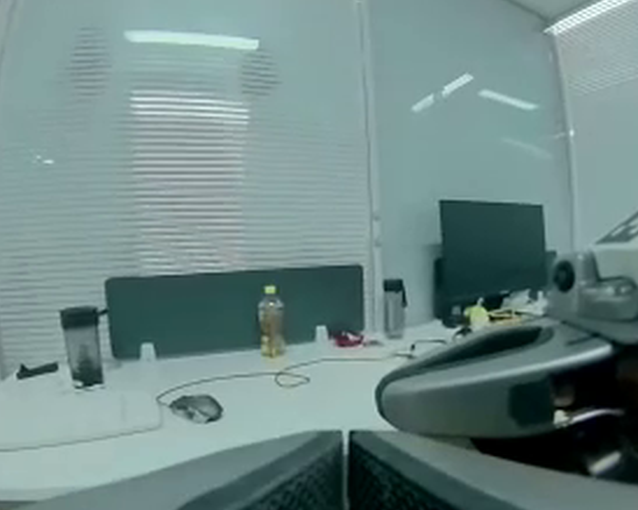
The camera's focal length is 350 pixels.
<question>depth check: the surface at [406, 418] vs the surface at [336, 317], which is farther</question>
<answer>surface at [336, 317]</answer>
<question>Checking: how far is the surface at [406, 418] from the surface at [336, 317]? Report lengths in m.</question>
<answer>1.027</answer>
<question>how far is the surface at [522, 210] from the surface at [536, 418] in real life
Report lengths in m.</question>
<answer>1.459</answer>
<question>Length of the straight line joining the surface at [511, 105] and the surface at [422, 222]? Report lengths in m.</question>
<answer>0.831</answer>
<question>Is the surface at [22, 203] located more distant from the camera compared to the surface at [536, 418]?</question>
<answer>Yes</answer>
